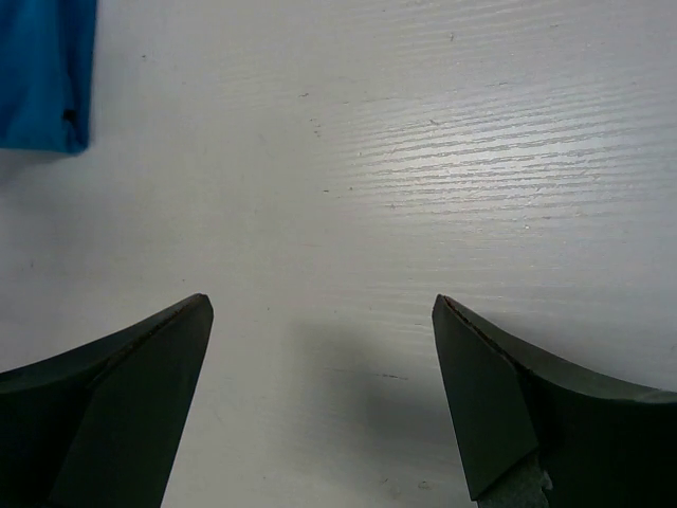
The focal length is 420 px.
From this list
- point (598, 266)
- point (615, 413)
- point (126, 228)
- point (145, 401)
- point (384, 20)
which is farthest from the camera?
point (126, 228)

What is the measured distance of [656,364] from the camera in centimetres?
15.2

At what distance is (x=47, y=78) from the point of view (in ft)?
0.955

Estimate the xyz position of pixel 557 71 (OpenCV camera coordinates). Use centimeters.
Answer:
(8.8, -7.6, 16.5)

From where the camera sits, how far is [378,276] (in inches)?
7.84

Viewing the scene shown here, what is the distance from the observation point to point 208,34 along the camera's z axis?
24.4 centimetres

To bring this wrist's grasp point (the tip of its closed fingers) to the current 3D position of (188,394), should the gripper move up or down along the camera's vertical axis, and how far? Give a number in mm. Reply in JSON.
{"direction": "down", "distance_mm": 25}

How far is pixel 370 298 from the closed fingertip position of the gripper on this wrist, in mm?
56

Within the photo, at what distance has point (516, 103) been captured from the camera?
172mm

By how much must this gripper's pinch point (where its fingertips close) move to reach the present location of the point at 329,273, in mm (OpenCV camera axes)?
(2, -10, 61)

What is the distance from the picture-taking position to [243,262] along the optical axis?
234 millimetres

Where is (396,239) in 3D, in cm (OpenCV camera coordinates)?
(2.7, -1.0, 19.5)

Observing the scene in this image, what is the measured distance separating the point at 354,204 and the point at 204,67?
13.1 cm

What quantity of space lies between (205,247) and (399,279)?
0.121m

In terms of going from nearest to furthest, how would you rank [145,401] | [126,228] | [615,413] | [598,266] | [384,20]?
[615,413], [145,401], [598,266], [384,20], [126,228]

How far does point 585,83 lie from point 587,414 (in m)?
0.149

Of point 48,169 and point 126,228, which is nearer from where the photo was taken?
point 126,228

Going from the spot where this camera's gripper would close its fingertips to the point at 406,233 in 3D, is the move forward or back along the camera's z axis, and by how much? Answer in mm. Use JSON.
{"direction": "forward", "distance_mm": 43}

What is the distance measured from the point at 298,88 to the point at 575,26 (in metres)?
0.127

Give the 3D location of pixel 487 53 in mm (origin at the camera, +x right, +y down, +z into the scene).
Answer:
(64, -89, 176)

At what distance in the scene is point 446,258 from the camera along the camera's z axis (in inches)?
7.28

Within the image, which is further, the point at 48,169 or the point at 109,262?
the point at 48,169

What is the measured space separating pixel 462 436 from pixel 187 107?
0.769 ft

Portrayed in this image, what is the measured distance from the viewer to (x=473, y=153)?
179 millimetres

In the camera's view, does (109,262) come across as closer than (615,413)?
No

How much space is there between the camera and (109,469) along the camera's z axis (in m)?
0.085

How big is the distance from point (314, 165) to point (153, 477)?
0.155 m
